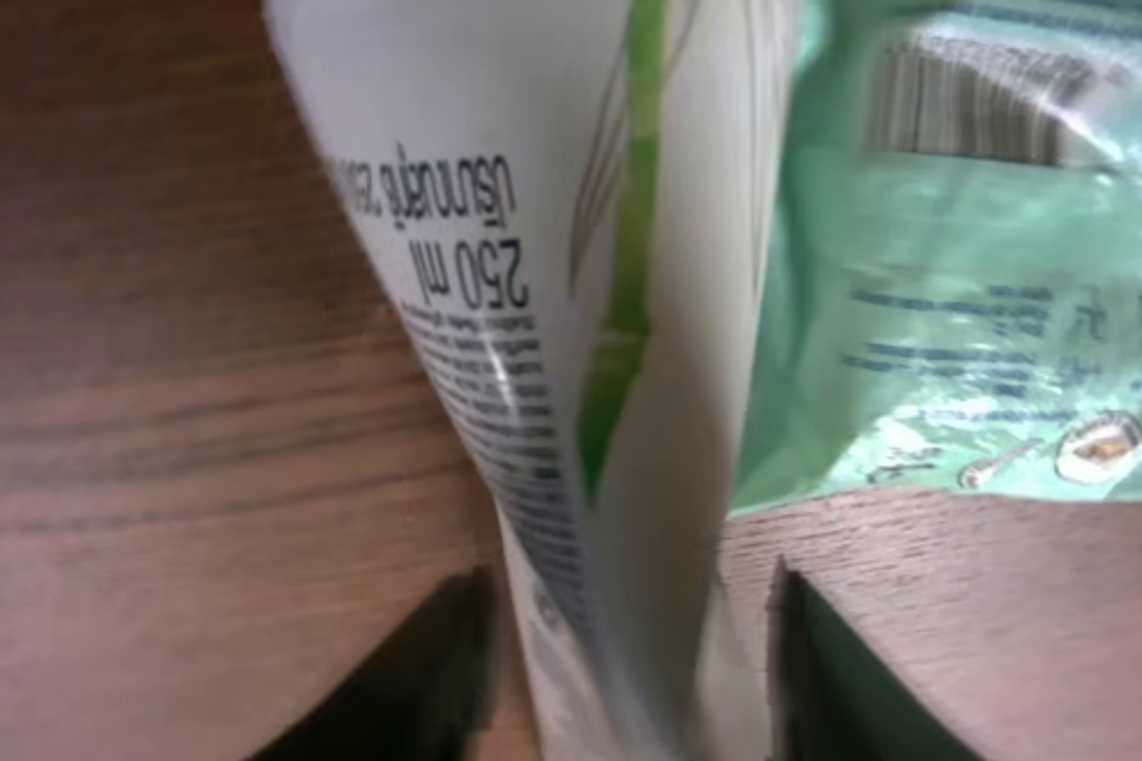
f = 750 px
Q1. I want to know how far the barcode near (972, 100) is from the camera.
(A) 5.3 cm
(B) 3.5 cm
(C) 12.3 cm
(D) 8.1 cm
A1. D

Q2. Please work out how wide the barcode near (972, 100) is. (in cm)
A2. 1.2 cm.

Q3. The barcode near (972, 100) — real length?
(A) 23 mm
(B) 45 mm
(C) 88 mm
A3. A

